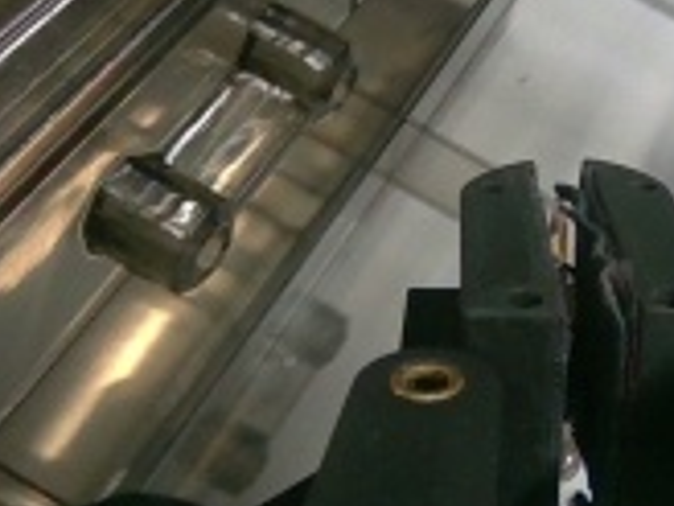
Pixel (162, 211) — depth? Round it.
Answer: About 9 cm
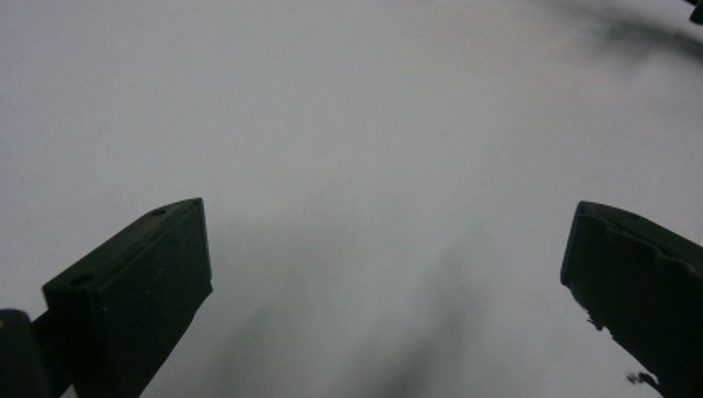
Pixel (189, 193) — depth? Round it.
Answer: About 14 cm
